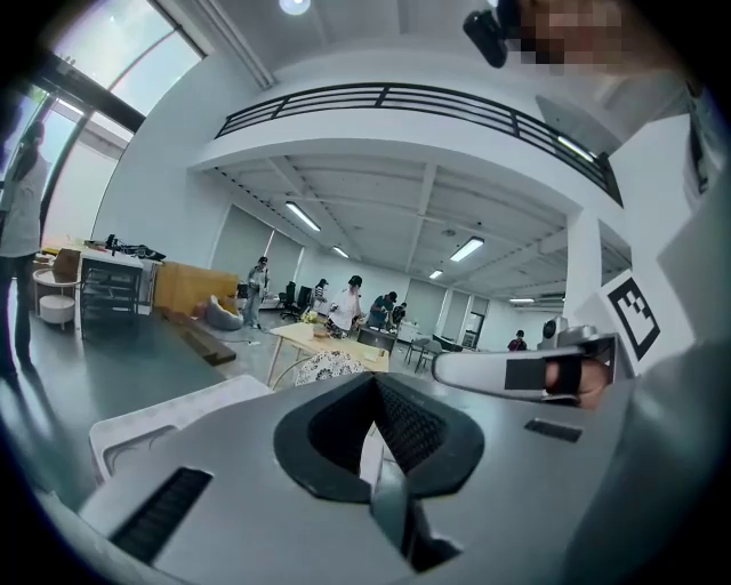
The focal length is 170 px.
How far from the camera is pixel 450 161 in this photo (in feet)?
3.535

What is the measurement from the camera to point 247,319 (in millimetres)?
3174

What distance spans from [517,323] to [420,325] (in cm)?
341.4

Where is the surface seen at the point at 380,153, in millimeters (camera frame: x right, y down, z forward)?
(107, -1147, 1220)

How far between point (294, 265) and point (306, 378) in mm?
5080

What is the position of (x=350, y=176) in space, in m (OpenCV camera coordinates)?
(-0.236, -1.493, 2.011)

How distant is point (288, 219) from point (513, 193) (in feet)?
16.228

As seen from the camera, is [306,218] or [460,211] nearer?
[460,211]

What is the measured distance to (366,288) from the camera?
5.134 m

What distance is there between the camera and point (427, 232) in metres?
2.980

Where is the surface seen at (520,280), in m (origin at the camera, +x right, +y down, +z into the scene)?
(3.867, -0.251, 3.544)

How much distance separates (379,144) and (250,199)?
11.567ft

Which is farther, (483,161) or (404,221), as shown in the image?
(404,221)

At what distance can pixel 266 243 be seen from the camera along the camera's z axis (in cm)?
415.2

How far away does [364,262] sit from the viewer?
517.6cm

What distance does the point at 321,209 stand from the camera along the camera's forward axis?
312.3cm

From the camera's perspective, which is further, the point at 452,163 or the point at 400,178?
the point at 400,178

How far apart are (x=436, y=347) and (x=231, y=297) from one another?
4807 millimetres

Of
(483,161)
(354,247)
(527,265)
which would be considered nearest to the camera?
(483,161)

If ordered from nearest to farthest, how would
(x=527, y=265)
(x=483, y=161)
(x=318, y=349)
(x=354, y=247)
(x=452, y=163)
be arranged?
(x=483, y=161) → (x=452, y=163) → (x=318, y=349) → (x=527, y=265) → (x=354, y=247)

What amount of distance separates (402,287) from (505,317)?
359.1cm

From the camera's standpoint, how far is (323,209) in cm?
309.8

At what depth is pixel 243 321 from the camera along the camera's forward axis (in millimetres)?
3168
